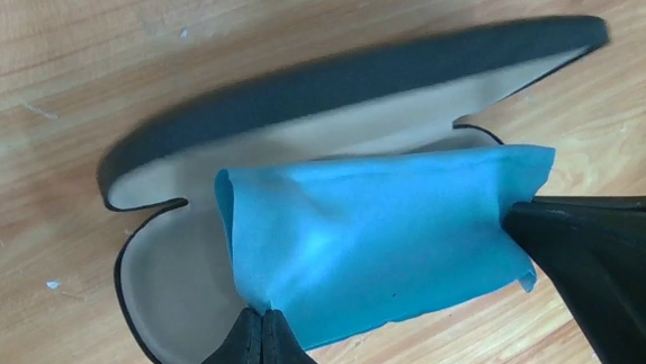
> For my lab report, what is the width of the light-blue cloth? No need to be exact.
0.06 meters.
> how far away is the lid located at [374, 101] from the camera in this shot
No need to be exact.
0.16 meters.
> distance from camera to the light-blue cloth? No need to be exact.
0.17 meters.
